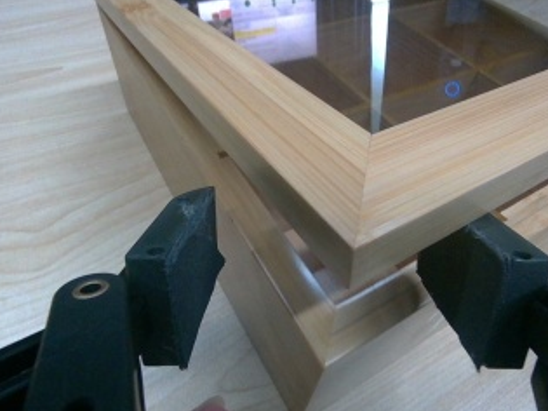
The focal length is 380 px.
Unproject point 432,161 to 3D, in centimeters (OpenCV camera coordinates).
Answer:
(3.4, -0.9, 7.9)

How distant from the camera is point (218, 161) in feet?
0.409

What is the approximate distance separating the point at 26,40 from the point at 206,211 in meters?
0.333

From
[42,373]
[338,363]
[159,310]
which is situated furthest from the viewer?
[338,363]

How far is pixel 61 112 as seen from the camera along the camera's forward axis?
26.5 cm

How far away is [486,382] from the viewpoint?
158 mm

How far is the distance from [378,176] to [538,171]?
42mm

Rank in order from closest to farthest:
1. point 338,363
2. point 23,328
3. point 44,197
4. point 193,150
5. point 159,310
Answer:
point 159,310
point 338,363
point 193,150
point 23,328
point 44,197

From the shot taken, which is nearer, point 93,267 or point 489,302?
point 489,302

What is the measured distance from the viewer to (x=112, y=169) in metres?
0.232

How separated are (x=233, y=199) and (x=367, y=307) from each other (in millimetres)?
47

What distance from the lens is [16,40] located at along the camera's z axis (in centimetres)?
32.4

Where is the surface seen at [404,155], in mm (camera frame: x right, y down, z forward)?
(28, -11, 80)

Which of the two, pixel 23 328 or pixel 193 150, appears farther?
pixel 23 328

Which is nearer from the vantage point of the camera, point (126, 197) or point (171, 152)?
point (171, 152)

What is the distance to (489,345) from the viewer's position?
2.81 inches

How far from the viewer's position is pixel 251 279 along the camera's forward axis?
0.362 ft

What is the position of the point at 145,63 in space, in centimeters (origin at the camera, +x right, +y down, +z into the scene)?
(-6.1, -6.8, 18.2)

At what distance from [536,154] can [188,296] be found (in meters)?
0.082

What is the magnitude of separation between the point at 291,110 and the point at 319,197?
3.1cm

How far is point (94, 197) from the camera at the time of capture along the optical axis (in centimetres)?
21.8

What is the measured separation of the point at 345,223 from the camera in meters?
0.068

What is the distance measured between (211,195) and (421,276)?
0.187ft
